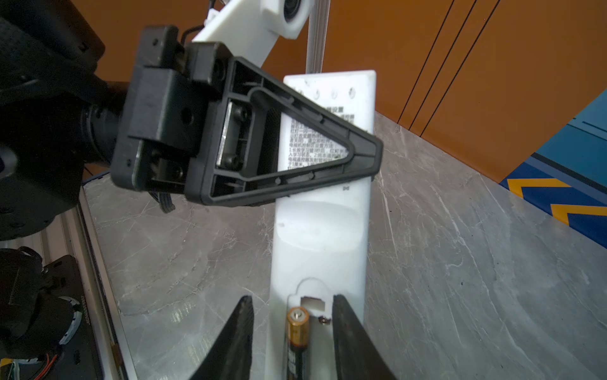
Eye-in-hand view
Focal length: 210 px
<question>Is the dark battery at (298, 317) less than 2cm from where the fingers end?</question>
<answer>yes</answer>
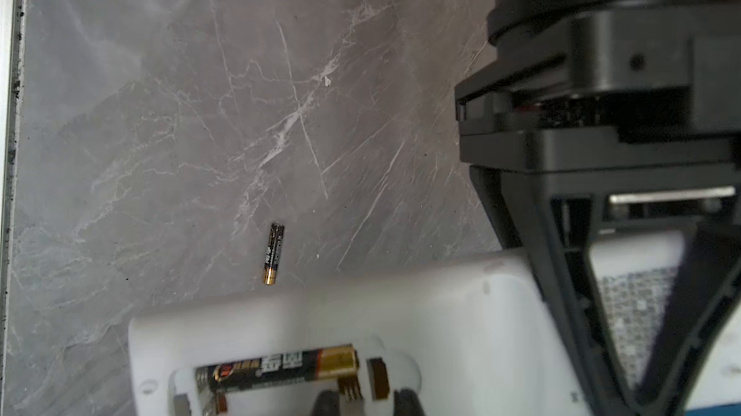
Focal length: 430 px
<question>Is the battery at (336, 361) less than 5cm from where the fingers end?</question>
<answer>yes</answer>
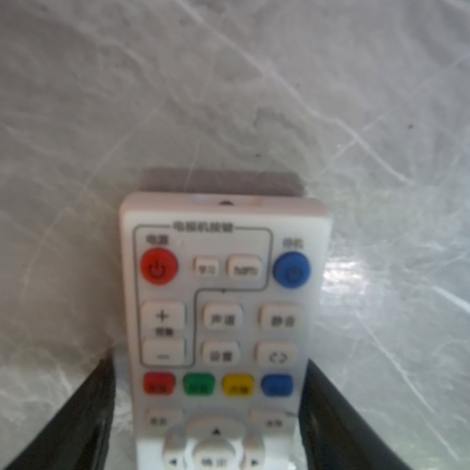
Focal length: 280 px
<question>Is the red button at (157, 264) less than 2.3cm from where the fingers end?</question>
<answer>no</answer>
